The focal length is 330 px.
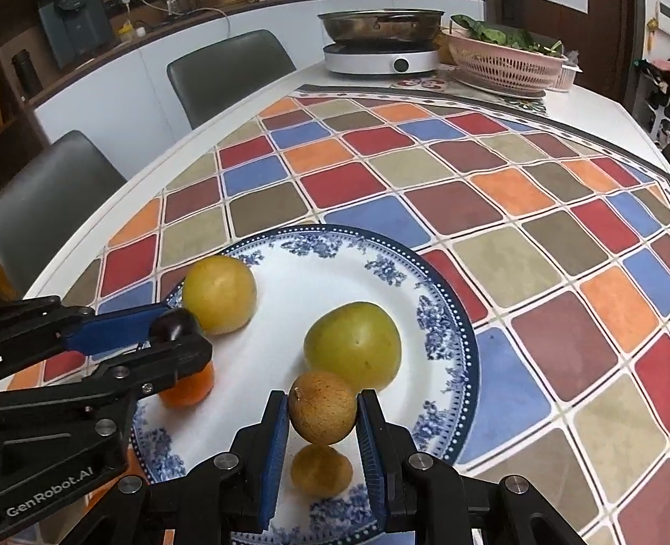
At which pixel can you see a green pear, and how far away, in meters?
[353,344], 0.143 meters

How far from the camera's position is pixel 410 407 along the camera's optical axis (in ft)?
0.509

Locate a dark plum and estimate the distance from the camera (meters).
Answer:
(173,326), 0.137 meters

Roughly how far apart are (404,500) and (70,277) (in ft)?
1.318

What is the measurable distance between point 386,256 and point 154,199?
1.008 feet

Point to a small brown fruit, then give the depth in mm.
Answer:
[322, 469], 124 mm

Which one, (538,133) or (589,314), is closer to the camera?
(589,314)

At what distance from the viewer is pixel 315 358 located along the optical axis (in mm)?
150

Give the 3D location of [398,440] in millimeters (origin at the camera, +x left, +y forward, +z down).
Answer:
(-18, 81, 46)

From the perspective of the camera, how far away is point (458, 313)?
0.181m

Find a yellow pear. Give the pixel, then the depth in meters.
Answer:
[219,292], 0.182 meters

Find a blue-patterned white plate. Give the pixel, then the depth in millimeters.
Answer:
(442,318), 182 millimeters

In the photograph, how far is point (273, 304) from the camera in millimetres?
216

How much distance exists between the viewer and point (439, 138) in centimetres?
36.0

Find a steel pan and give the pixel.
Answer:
(382, 29)

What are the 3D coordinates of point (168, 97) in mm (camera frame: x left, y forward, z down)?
(546, 880, -611)

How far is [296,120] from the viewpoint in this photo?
448mm

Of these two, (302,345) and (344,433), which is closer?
(344,433)

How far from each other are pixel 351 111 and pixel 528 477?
48.0 cm

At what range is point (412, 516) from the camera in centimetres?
5.6

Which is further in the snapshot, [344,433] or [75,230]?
[75,230]

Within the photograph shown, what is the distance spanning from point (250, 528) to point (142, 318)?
0.120 metres

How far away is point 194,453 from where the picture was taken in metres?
0.149
